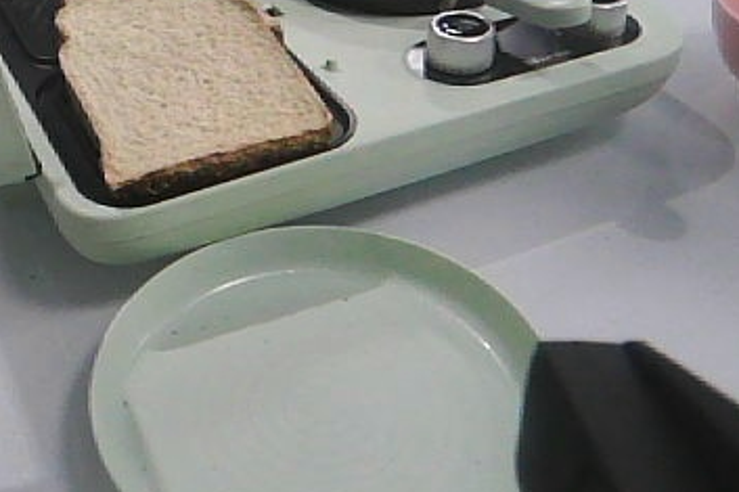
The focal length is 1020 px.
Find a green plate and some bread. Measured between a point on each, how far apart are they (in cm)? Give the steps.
Green plate: at (306, 390), depth ≈ 42.2 cm
Bread: at (191, 93), depth ≈ 47.4 cm
Gap across the image ≈ 13.5 cm
Depth gap = 47.4 - 42.2 = 5.2 cm
Straight-line distance = sqrt(gap across the image^2 + depth gap^2) = sqrt(13.5^2 + 5.2^2) = 14.5 cm
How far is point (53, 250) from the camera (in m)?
0.50
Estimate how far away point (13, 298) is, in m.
0.47
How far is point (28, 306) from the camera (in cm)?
47.0
